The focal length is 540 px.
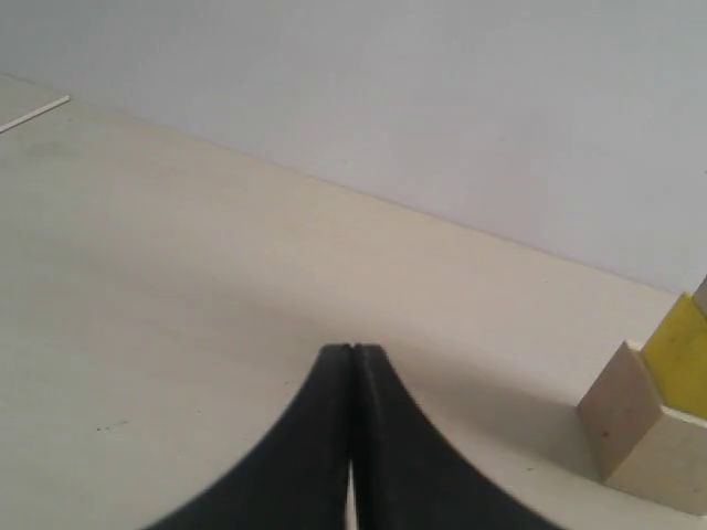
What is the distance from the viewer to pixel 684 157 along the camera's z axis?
626 millimetres

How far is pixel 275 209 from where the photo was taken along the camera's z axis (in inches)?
23.39

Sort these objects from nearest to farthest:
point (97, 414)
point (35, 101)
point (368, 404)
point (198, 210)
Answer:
1. point (368, 404)
2. point (97, 414)
3. point (198, 210)
4. point (35, 101)

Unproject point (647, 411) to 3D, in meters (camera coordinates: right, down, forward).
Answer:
(0.202, 0.117, 0.375)

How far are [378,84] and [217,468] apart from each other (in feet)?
1.485

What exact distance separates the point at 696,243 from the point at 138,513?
0.677 metres

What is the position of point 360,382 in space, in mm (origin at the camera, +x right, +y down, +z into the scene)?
(2, 25, 97)

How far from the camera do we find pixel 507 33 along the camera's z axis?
0.585 m

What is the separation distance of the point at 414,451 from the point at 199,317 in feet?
1.201

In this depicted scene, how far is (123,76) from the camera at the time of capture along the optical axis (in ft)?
2.167

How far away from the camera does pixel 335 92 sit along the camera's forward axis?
2.091ft

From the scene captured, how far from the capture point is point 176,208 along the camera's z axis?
1.766 ft

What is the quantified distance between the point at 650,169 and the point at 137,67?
61.4 cm

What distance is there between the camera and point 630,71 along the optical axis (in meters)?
0.589

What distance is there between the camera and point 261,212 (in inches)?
22.87

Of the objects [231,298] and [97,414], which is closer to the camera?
[97,414]

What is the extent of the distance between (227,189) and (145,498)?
365 mm

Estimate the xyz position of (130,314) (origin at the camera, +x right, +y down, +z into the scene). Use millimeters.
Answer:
(-162, 54, 401)

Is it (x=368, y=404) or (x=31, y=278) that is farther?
(x=31, y=278)

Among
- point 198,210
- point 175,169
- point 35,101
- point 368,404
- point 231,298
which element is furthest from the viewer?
point 35,101

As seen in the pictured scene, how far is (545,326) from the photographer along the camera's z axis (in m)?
0.554

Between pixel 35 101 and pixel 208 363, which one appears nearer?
pixel 208 363

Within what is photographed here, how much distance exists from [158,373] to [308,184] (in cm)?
35.3
